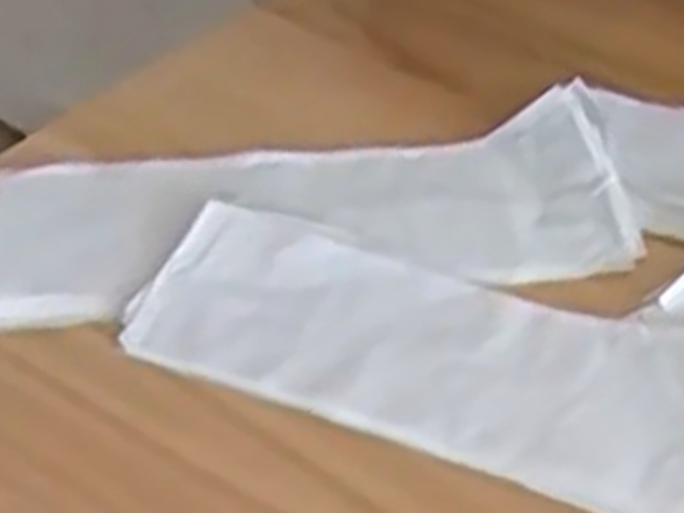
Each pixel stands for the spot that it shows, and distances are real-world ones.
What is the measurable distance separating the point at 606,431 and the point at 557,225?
0.111 meters

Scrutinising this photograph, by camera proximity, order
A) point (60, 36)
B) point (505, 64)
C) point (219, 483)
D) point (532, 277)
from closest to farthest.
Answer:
1. point (219, 483)
2. point (532, 277)
3. point (505, 64)
4. point (60, 36)

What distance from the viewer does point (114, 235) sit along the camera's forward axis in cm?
62.2

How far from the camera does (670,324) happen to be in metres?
0.576

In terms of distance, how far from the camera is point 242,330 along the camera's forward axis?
58.6 centimetres

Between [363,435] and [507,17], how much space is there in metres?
0.289

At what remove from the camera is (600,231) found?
2.039ft

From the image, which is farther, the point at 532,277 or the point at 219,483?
the point at 532,277

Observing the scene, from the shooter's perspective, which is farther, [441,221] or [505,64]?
[505,64]

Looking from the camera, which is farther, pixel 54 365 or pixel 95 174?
pixel 95 174

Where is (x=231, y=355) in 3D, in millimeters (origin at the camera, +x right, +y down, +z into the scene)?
(-40, 36, 578)

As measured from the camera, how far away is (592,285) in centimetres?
60.3

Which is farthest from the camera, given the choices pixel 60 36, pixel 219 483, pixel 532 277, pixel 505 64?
pixel 60 36

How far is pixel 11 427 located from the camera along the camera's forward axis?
1.849 feet

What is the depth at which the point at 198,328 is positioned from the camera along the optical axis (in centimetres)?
58.5

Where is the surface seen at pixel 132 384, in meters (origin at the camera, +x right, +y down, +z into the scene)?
(-0.074, 0.045, 0.574)

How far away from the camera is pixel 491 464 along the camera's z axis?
54.3 cm

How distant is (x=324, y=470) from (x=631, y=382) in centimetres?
11.4

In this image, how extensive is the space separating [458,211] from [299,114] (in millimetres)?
113

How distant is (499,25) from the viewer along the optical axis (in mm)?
764

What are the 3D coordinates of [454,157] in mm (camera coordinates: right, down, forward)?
(47, -42, 659)

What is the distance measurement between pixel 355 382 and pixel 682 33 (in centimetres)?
30.9

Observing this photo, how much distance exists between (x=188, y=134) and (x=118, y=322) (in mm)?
137
